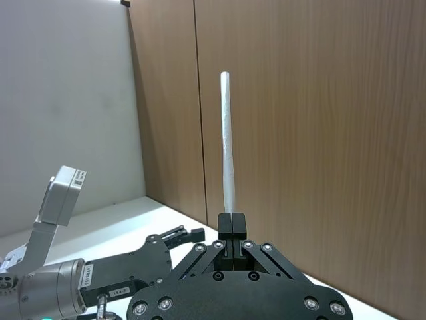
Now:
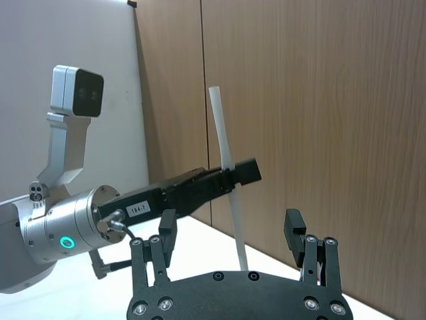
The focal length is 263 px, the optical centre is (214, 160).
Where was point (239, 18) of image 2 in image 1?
[232, 17]
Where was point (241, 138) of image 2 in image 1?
[235, 137]
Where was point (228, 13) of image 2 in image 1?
[221, 12]
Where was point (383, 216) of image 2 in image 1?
[375, 212]
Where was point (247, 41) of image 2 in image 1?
[240, 40]
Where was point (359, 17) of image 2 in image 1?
[350, 16]
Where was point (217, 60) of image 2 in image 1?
[211, 59]
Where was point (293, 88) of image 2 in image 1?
[286, 87]
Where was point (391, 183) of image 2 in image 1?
[383, 179]
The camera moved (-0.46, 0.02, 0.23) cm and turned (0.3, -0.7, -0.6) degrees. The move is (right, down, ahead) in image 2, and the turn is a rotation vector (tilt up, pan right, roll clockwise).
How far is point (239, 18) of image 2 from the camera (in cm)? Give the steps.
In image 1: (232, 17)
Lens distortion: small
Without the rotation = (232, 17) rotated by (-0.3, 0.7, 0.6) degrees = (237, 19)
Shift in x = 237 - 239 = -2 px, too small to triangulate
Depth ≈ 54.3 cm
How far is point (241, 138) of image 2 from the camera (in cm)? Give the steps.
In image 1: (235, 137)
Lens distortion: small
Without the rotation = (235, 137) rotated by (-0.3, 0.7, 0.6) degrees = (238, 139)
Shift in x = 238 - 241 = -3 px, too small to triangulate
Depth ≈ 59.5 cm
